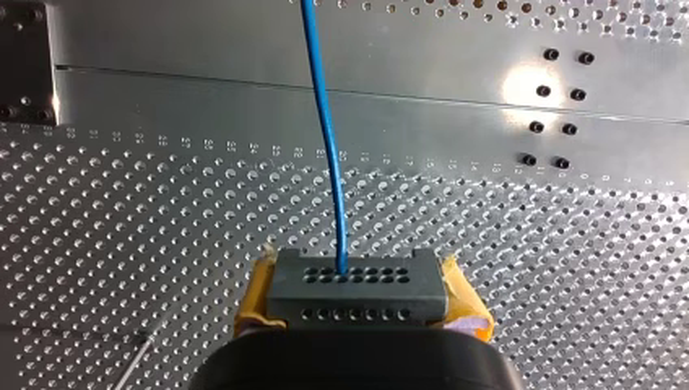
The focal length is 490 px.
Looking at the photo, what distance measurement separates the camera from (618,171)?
0.45 m

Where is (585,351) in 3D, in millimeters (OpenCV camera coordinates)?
(244, 146, 503)

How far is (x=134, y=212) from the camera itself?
17.88 inches

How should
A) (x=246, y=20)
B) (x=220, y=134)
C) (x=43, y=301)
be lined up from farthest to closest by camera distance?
(x=43, y=301)
(x=220, y=134)
(x=246, y=20)

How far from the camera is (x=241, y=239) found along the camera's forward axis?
46.3cm

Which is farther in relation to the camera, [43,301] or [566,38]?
[43,301]

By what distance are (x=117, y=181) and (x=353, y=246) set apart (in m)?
0.22

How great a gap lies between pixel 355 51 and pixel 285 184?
13.2 centimetres

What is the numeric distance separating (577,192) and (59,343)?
528 mm

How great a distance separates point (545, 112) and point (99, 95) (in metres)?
0.39

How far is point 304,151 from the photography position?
1.435ft

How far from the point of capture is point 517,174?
1.460 feet

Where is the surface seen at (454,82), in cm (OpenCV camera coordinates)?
(9.2, -10.9, 42.0)

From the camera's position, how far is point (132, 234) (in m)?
0.46

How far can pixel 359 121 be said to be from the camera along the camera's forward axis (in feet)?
1.41

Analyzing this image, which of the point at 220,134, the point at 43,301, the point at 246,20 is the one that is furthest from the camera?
the point at 43,301

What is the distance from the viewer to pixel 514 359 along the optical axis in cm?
50.6

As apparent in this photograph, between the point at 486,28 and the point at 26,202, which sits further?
the point at 26,202

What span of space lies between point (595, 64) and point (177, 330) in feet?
1.50

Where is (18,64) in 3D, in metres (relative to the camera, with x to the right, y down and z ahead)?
(-0.275, -0.121, 0.410)

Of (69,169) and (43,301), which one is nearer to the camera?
(69,169)

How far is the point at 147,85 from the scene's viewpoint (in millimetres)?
420

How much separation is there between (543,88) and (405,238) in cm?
17.7
